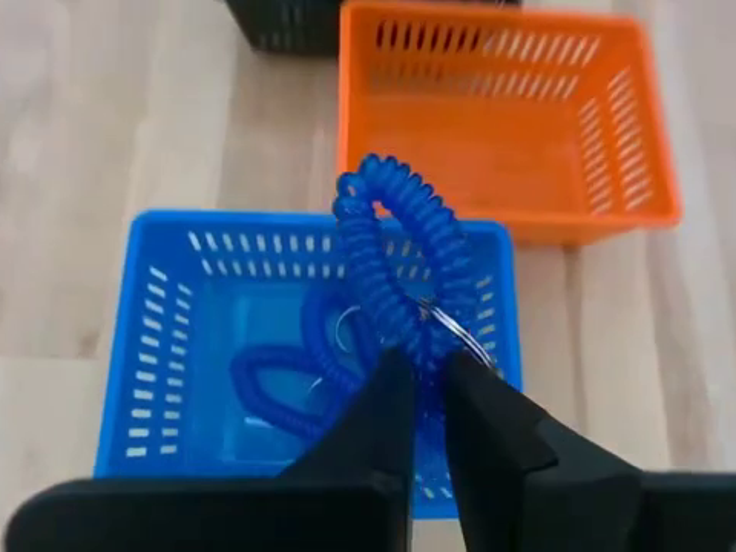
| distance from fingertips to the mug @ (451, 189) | no mug visible |
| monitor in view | no |
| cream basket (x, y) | no cream basket visible |
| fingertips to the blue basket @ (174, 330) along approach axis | 4 in |
